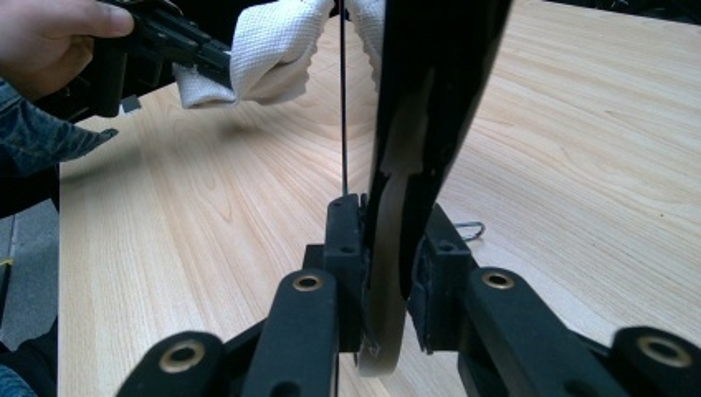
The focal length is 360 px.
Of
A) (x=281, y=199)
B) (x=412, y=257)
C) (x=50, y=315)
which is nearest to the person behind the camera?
(x=412, y=257)

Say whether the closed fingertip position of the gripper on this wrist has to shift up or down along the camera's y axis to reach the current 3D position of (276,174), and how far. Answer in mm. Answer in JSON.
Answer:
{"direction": "up", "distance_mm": 27}

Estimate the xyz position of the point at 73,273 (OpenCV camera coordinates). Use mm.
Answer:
(-204, 56, 263)

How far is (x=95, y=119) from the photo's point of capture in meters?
0.447

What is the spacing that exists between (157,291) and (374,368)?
0.640 ft

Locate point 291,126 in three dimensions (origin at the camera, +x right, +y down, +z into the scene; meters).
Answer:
(-0.057, -0.071, 0.355)

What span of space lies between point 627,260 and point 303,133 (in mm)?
263

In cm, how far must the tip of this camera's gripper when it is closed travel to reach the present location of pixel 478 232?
13.4

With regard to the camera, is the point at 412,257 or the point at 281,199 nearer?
the point at 412,257

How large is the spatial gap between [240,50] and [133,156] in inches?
7.19

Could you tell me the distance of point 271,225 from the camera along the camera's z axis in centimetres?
26.2

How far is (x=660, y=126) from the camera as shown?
26.4 cm

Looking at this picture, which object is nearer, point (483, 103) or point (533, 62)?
point (483, 103)

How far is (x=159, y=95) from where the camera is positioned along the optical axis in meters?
0.469

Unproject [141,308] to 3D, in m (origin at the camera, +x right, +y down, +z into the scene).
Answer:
(-0.134, 0.071, 0.229)

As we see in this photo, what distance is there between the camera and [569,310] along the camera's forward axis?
18.1 cm

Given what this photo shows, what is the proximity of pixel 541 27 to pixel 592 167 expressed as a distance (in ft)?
0.816

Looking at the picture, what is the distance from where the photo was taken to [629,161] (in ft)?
0.804

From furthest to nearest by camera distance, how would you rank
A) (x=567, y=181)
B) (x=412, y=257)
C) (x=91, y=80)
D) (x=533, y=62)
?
(x=533, y=62), (x=91, y=80), (x=567, y=181), (x=412, y=257)

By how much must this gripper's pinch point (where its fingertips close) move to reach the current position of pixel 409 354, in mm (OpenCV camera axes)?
(21, 72, 68)

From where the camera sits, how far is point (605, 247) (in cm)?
20.2

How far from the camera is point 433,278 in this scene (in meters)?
0.076

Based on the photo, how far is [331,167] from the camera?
0.298 meters

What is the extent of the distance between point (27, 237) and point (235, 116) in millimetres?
1528

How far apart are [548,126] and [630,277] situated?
14.0 centimetres

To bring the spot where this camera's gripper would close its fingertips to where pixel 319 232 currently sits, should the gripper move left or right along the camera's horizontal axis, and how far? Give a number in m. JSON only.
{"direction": "left", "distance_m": 0.030}

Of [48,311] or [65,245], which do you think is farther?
[48,311]
